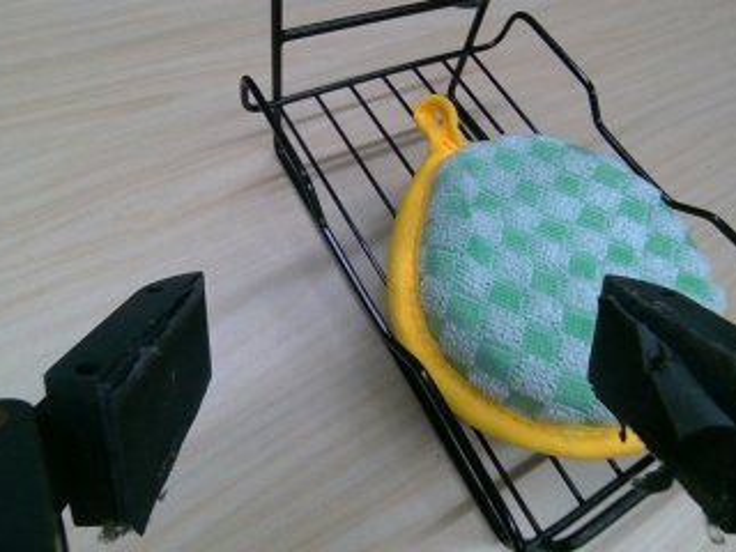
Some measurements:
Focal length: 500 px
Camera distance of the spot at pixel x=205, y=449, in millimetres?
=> 178 millimetres.
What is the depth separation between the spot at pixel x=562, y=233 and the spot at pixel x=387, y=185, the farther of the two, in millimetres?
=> 79 millimetres.
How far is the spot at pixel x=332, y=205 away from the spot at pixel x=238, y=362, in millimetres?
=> 86 millimetres.
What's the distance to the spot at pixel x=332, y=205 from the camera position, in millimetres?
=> 236 millimetres.
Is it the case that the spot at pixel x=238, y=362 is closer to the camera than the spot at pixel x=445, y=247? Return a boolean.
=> False
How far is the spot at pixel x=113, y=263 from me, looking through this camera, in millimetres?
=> 205 millimetres.
